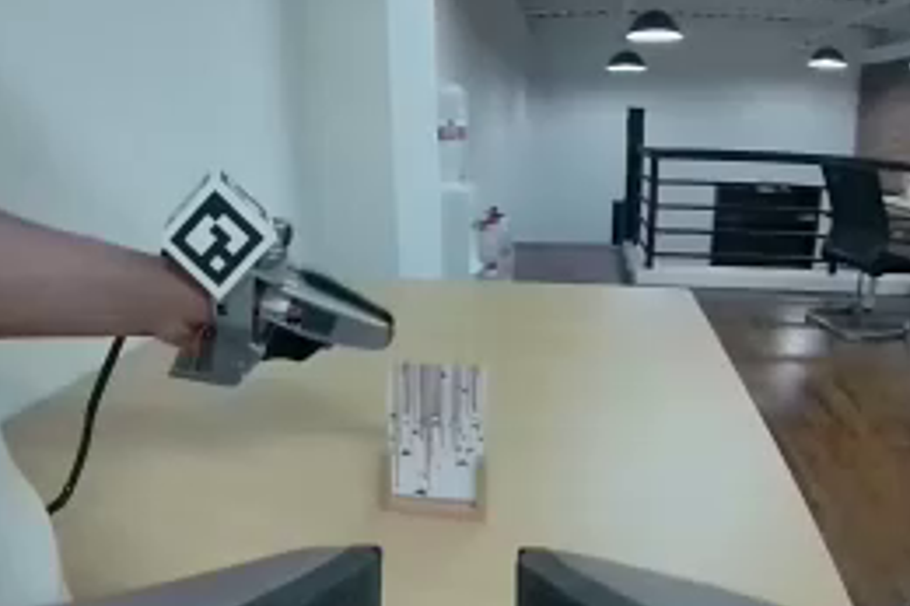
> Before the grasp: does the card fit within a 4 cm grip aperture? Reply YES or NO.
NO
> Need depth of the card from the camera.
48.3 cm
